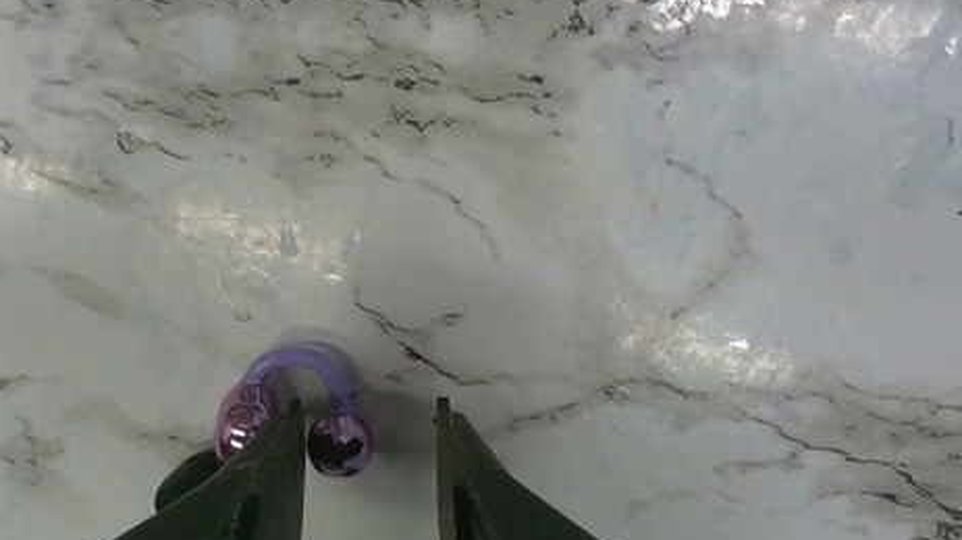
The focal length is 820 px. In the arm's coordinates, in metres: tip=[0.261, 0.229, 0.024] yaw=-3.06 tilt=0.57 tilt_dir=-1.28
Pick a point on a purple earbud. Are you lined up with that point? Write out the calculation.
Purple earbud: at (339, 439)
Going straight down, the gripper lands at: (379, 406)
Offset right in the picture ≈ -0.006 m
Offset up in the picture ≈ -0.005 m
Picture right, in the arm's axes = (cos(yaw), sin(yaw)) = (cos(-3.06), sin(-3.06)) = (-0.997, -0.082)
Picture up, in the arm's axes = (-sin(yaw), cos(yaw)) = (0.082, -0.997)
Move = offset right · picture right + offset up · picture up = -0.006 · (-0.997, -0.082) + (-0.005) · (0.082, -0.997) = (0.006, 0.005) m
New position = tip + move = (0.261, 0.229) + (0.006, 0.005) = (0.267, 0.234) m
Length of the move = √(0.006² + 0.005²) = 0.008 m
Lined up (within 0.02 m)? 0.008 < 0.02, so yes
